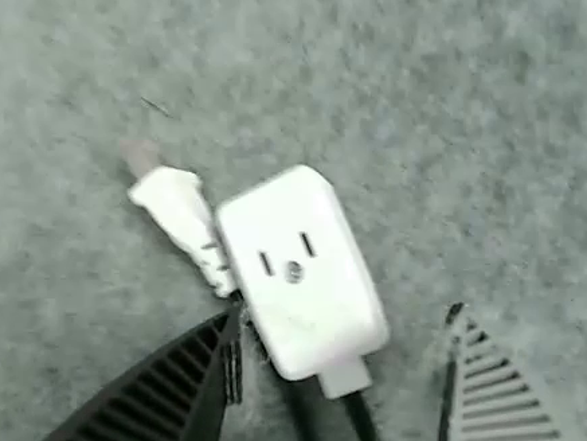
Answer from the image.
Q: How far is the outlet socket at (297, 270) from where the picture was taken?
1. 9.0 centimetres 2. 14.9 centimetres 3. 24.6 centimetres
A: 2
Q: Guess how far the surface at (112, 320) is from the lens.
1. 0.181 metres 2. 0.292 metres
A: 1
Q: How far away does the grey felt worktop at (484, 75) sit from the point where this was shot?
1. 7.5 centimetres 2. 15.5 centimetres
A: 2
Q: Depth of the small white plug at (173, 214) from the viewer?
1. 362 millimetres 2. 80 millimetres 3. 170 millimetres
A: 3
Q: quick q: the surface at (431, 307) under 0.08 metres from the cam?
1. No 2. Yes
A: 1
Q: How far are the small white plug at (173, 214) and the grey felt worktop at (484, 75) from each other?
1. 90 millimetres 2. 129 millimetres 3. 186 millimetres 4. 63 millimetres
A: 1
